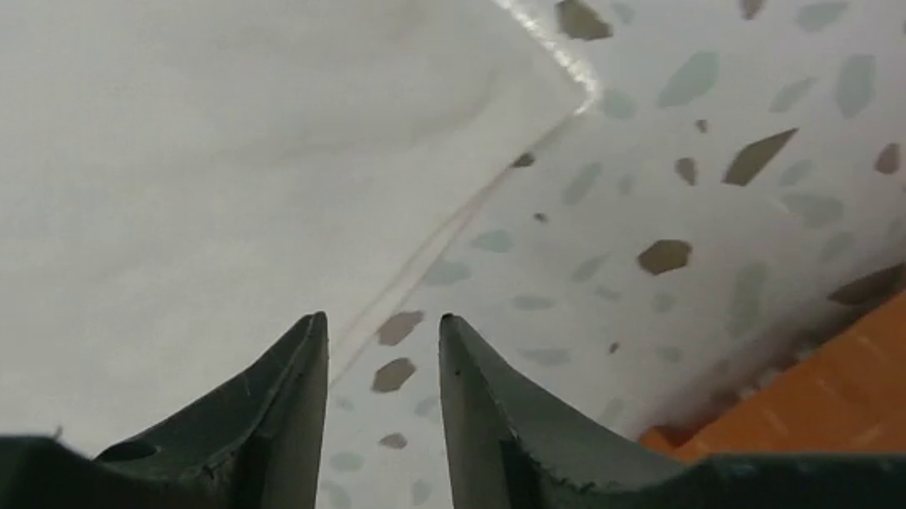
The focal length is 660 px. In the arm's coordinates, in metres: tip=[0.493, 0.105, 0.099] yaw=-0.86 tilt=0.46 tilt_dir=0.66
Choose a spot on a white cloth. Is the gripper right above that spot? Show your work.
White cloth: at (168, 105)
Where the gripper would land: (377, 198)
Error right in the image: about -0.069 m
Error up in the image: about 0.033 m
Image right, in the arm's axes = (cos(yaw), sin(yaw)) = (cos(-0.86), sin(-0.86)) = (0.652, -0.758)
Image up, in the arm's axes = (-sin(yaw), cos(yaw)) = (0.758, 0.652)
Move = error right * image right + error up * image up = -0.069 * (0.652, -0.758) + 0.033 * (0.758, 0.652) = (-0.020, 0.074) m
Target = tip + move = (0.493, 0.105) + (-0.020, 0.074) = (0.473, 0.179) m
Length of the move = sqrt((-0.020)^2 + 0.074^2) = 0.077 m
Lined up (within 0.02 m)? 0.077 >= 0.02, so no
